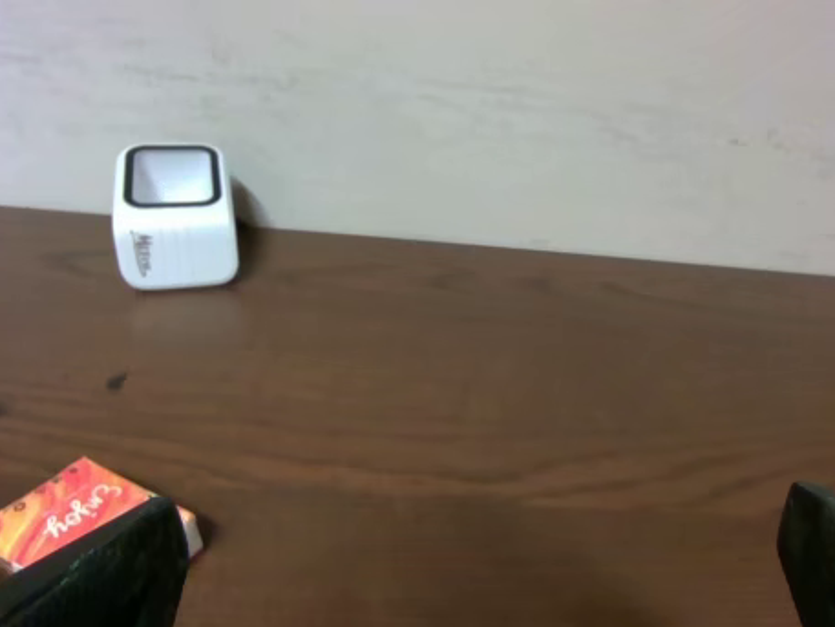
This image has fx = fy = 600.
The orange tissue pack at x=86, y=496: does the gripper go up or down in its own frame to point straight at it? It's down in the gripper's frame.
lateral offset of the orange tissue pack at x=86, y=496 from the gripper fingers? 17.1 centimeters left, more or less.
